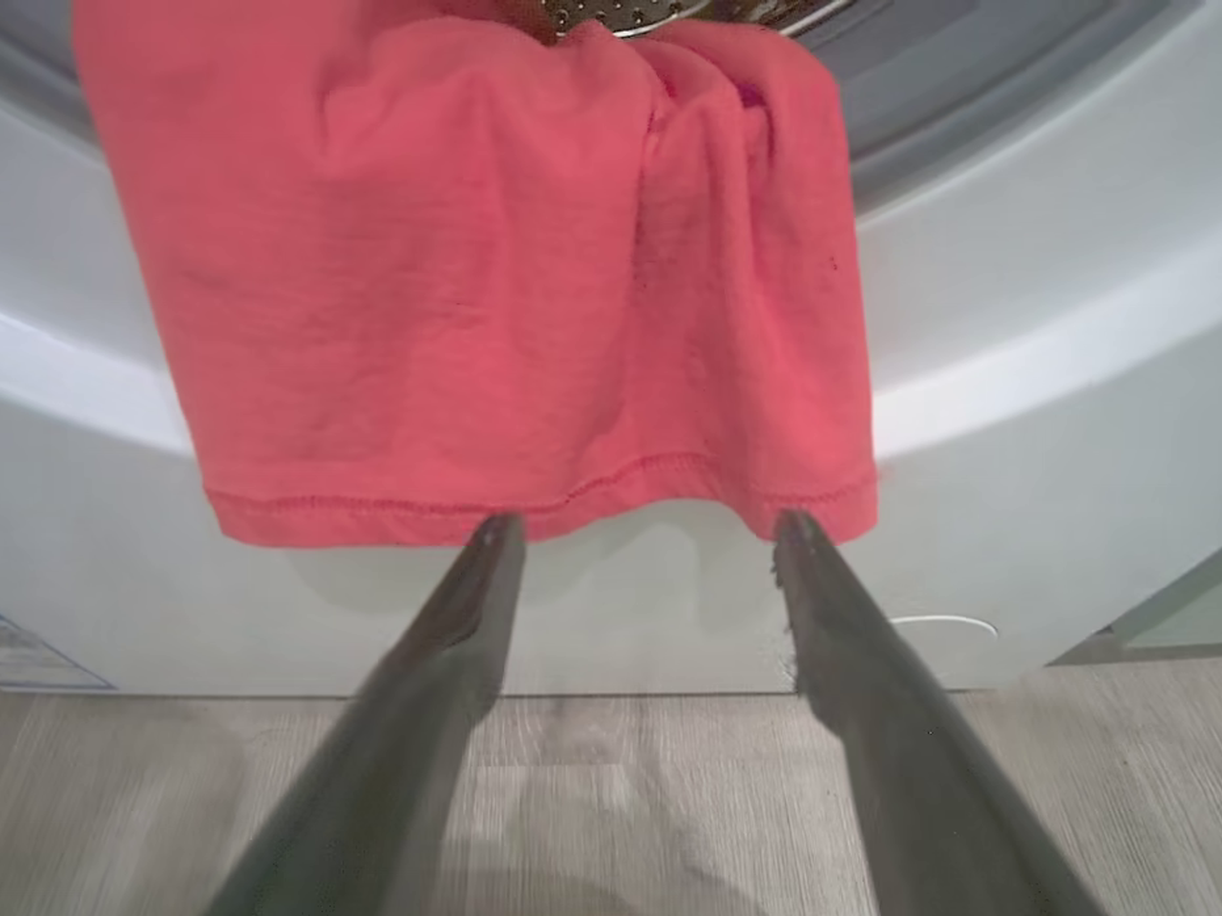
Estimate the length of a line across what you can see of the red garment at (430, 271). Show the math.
Real size ≈ 15.8 cm
Endpoints: (144, 274), (859, 269)
Size in the image = sqrt((859 - 144)^2 + (274 - 269)^2) = 715 px
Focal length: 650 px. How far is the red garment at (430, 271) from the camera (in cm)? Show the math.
Distance from the camera = focal length * real size / size in the image = 650 * 15.8 / 715 = 14.4 cm
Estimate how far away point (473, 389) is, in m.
0.163
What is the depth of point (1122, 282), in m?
0.172
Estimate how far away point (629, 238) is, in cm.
14.5
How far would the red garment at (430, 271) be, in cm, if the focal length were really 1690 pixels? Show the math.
Distance from the camera = focal length * real size / size in the image = 1690 * 15.8 / 715 = 37.3 cm
